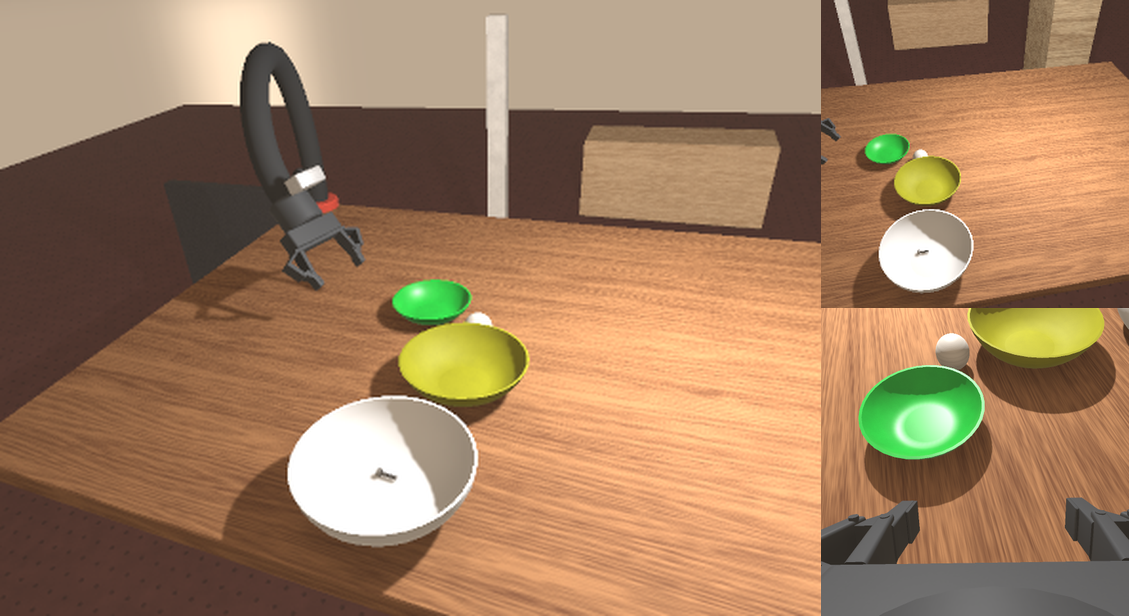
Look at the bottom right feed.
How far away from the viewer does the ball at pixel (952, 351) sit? 28.0 cm.
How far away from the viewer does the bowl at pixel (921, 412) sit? 27.5 cm.
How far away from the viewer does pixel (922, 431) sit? 26.0 cm.
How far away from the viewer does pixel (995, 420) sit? 26.9 cm.
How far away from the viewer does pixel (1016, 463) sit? 24.0 cm.
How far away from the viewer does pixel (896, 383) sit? 27.3 cm.
